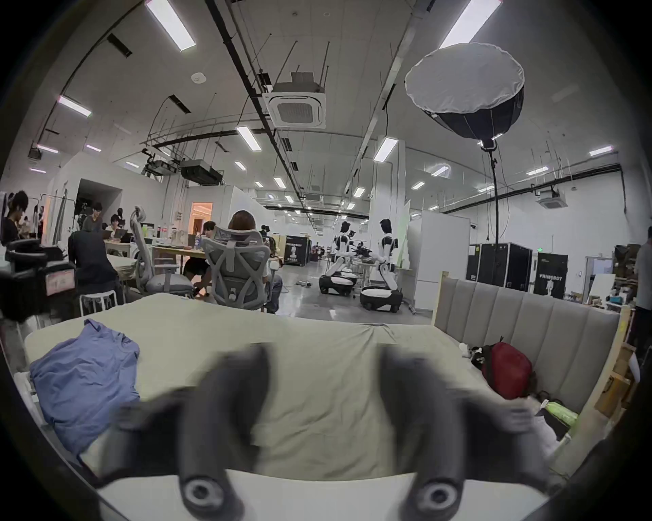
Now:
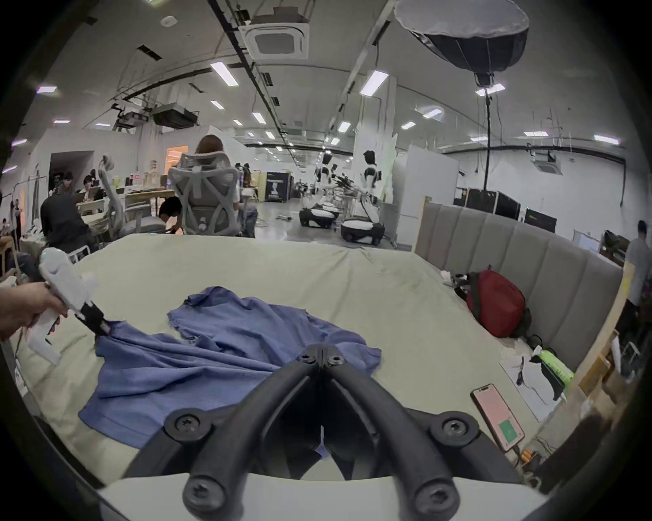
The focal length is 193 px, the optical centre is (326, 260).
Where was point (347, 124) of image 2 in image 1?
[362, 189]
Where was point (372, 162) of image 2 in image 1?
[388, 230]
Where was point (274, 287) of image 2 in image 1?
[314, 372]
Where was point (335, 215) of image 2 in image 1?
[353, 281]
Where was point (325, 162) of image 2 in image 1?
[343, 230]
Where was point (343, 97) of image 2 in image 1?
[357, 163]
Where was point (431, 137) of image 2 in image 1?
[441, 194]
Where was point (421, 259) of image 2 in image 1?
[441, 332]
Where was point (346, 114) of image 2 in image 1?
[360, 178]
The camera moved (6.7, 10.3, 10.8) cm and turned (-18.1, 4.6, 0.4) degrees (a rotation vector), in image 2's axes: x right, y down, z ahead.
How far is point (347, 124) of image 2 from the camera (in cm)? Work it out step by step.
Same point in image 1: (362, 189)
Lens distortion: too large to triangulate
Estimated depth ≈ 569.7 cm
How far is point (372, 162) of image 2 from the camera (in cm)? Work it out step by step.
Same point in image 1: (388, 230)
Lens distortion: too large to triangulate
Estimated depth ≈ 276.5 cm
